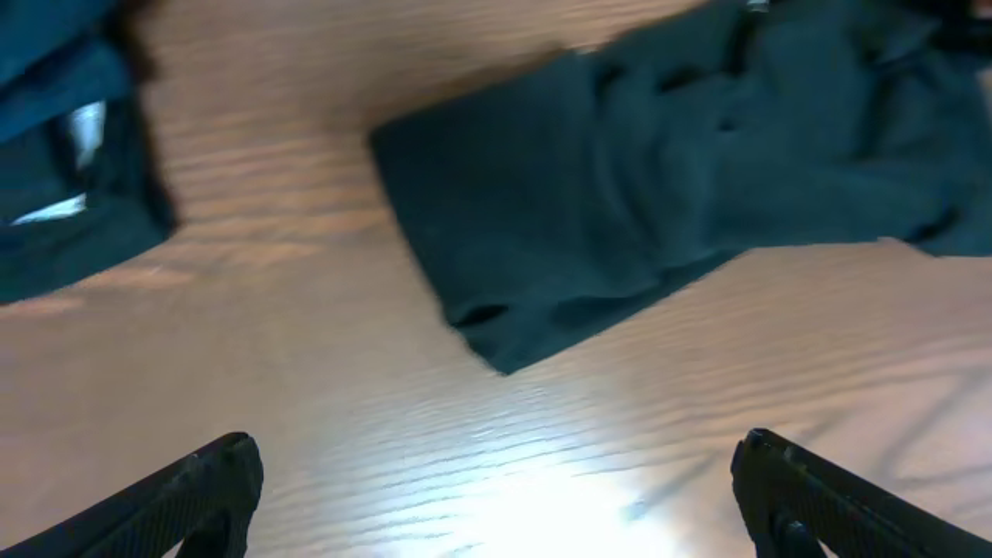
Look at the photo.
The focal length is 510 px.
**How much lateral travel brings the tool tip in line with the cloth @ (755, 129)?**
15.5 cm to the right

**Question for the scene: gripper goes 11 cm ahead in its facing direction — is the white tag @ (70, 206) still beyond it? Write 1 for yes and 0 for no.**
1

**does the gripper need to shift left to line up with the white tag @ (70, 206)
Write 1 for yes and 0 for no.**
1

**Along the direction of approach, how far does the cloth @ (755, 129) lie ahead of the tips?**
about 24.3 cm

